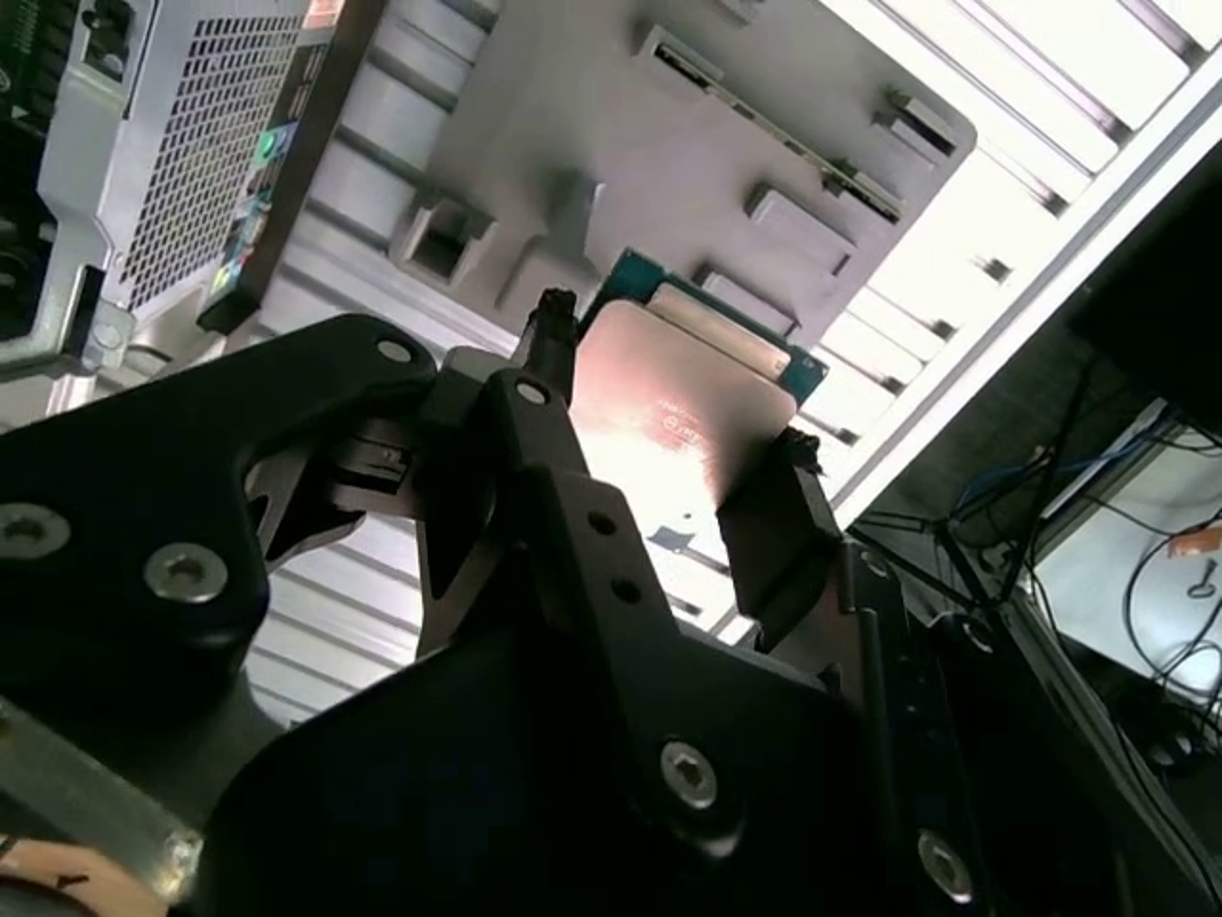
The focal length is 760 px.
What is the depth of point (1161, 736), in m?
1.723
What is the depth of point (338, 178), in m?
0.375
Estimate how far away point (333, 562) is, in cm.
50.1
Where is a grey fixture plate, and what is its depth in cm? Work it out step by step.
Pixel: (562, 96)
Edge pixels: (431, 155), (948, 179)
Apparent span = √((948 - 431)² + (179 - 155)²) = 518 px
Actual span ≈ 25.0 cm
Distance = focal length · actual span / apparent span = 760 · 25.0 / 518 = 36.7 cm
